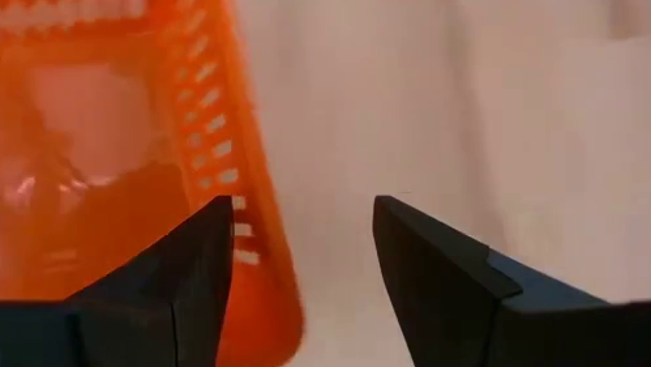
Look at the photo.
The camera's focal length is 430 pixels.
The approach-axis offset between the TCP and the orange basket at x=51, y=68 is 0.044 meters.
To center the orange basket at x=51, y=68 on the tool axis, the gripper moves 0.084 meters to the left and 0.028 meters up.
